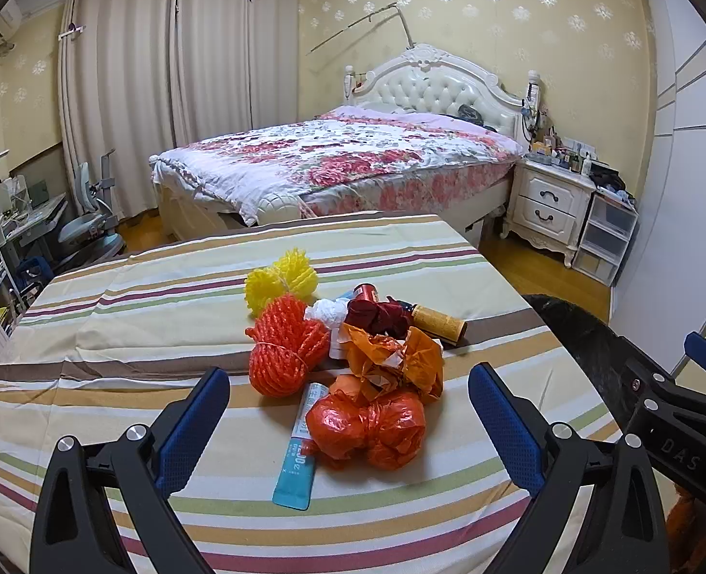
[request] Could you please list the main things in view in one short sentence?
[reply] There is a teal tube, red and yellow bundles, crumpled orange and red plastic, a striped cloth, gripper arms, a bed, a nightstand, curtains and a chair.
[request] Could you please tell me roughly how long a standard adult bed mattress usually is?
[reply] About two metres
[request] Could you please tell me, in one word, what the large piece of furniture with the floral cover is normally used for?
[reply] Sleeping
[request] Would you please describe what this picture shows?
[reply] Two gripper arms with blue pads reach toward a pile of colourful items on a striped cloth, with a bedroom in the background.
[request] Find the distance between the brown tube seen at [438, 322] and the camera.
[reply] 9.9 inches
